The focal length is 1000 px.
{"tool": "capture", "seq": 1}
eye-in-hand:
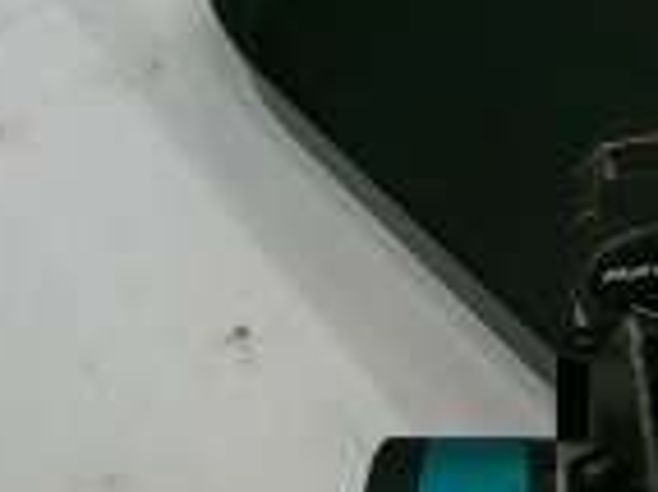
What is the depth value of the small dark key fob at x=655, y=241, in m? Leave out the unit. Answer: 0.13
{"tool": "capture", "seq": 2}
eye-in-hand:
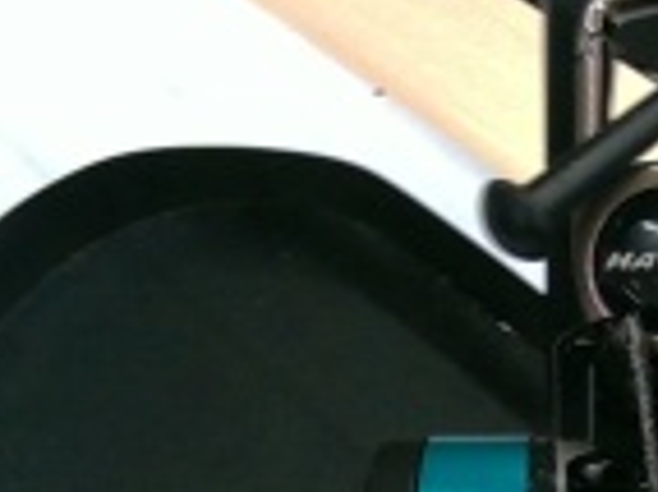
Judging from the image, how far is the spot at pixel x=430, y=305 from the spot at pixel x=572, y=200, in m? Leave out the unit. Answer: 0.22
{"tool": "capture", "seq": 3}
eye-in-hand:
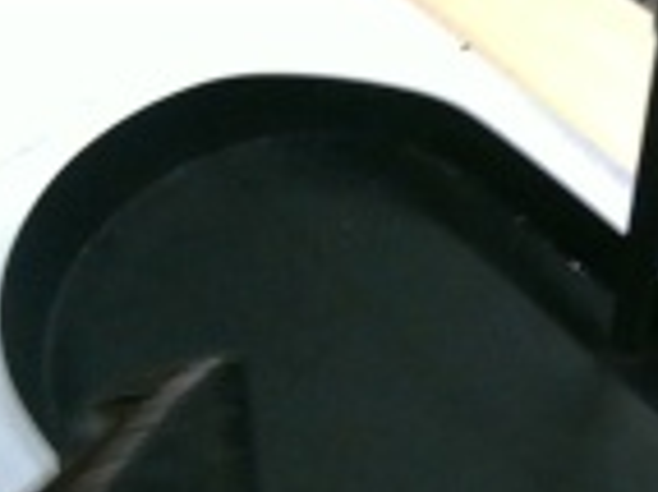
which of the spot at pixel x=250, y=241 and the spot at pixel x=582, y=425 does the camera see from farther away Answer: spot at pixel x=250, y=241
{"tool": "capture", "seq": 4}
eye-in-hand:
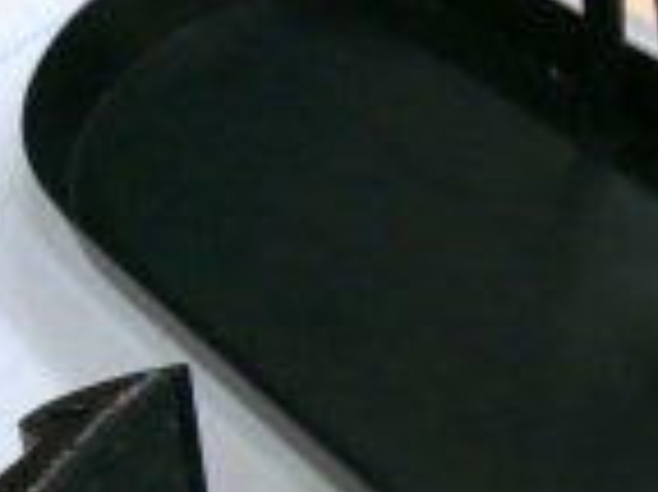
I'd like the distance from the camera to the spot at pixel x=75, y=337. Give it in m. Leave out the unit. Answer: 0.31
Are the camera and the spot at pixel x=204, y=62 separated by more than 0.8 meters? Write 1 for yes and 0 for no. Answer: 0
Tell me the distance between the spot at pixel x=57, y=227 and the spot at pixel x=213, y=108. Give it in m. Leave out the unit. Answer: 0.06
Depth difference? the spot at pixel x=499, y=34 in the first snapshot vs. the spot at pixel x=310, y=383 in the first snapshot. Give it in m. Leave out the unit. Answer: 0.05
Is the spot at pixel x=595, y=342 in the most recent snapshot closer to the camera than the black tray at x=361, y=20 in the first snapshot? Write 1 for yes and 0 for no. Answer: 1
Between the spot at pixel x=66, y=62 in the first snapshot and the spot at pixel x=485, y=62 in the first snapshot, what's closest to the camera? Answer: spot at pixel x=485, y=62 in the first snapshot
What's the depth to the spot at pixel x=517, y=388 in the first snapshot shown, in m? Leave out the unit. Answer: 0.25
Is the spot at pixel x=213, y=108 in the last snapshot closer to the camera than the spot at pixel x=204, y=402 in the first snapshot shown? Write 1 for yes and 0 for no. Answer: 0
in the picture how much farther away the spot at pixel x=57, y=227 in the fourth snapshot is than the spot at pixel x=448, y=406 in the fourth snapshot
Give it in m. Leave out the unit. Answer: 0.07
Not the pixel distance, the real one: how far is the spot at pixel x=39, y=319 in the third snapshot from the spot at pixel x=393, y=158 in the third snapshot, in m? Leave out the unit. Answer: 0.12
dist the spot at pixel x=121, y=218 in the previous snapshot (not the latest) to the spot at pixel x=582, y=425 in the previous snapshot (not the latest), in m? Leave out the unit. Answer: 0.16
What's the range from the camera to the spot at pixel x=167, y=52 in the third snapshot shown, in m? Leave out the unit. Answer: 0.39
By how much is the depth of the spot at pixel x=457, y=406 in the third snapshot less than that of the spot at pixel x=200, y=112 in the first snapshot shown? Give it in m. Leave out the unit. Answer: 0.06
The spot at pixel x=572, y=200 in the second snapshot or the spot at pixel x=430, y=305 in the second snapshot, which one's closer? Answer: spot at pixel x=572, y=200 in the second snapshot
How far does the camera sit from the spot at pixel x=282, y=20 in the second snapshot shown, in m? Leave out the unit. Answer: 0.40
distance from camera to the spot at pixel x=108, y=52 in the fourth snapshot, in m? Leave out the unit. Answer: 0.37
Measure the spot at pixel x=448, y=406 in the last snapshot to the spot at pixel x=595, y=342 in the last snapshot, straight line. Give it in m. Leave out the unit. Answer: 0.04
